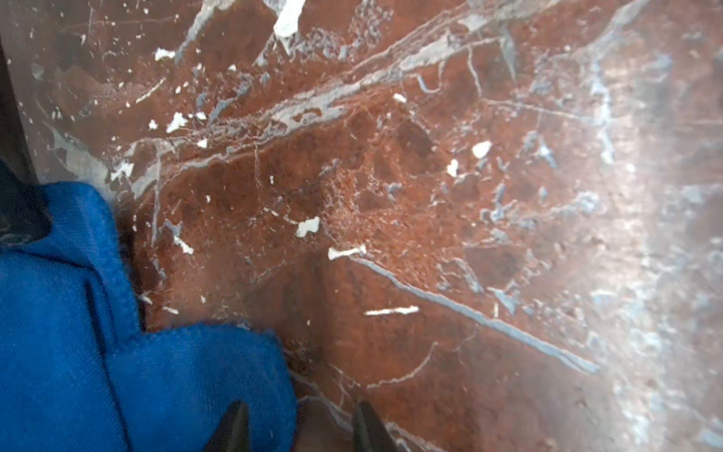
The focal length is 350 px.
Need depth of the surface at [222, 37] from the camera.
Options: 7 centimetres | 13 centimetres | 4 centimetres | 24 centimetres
13 centimetres
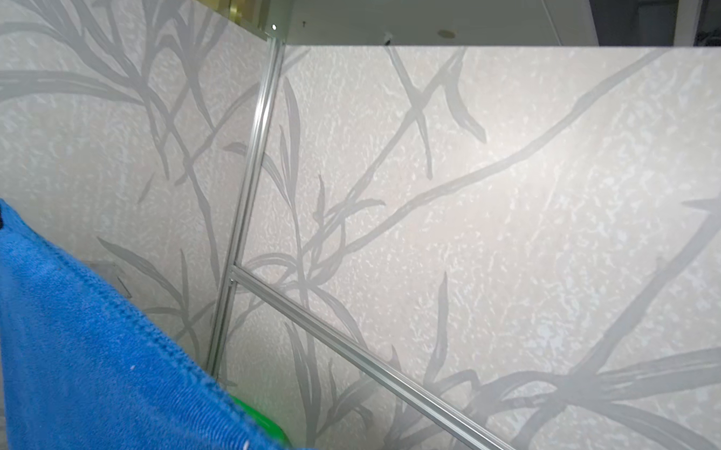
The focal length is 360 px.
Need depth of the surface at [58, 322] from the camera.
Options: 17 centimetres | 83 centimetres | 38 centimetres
17 centimetres
